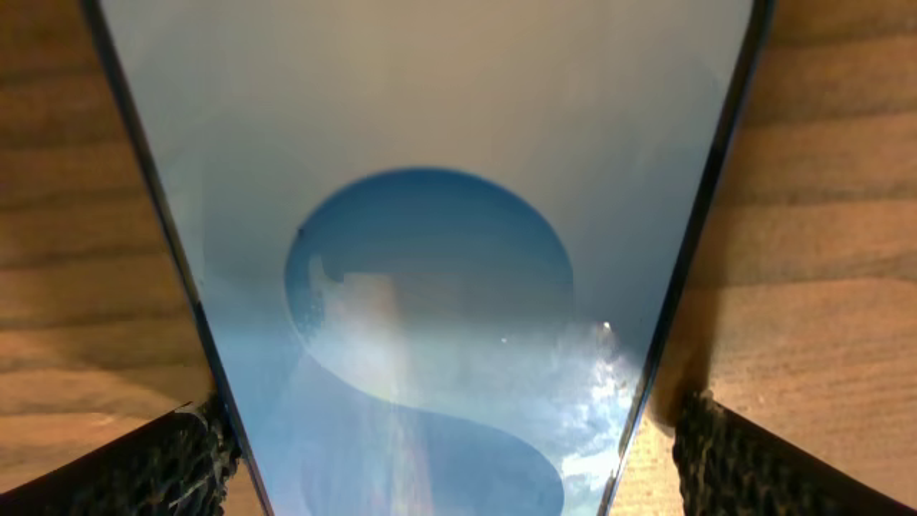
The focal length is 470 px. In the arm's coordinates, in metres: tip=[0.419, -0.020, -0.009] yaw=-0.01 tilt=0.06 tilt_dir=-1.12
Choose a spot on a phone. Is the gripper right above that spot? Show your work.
Phone: at (431, 165)
Going straight down, the gripper lands at: (457, 423)
Offset right in the image ~ -0.004 m
Offset up in the image ~ 0.055 m
Image right, in the arm's axes = (cos(yaw), sin(yaw)) = (cos(-0.01), sin(-0.01)) = (1.000, -0.010)
Image up, in the arm's axes = (-sin(yaw), cos(yaw)) = (0.010, 1.000)
Move = offset right * image right + offset up * image up = -0.004 * (1.000, -0.010) + 0.055 * (0.010, 1.000) = (-0.003, 0.055) m
New position = tip + move = (0.419, -0.020) + (-0.003, 0.055) = (0.416, 0.035) m
Length of the move = sqrt((-0.003)**2 + 0.055**2) = 0.055 m
Lined up (within 0.02 m)? 0.055 >= 0.02, so no
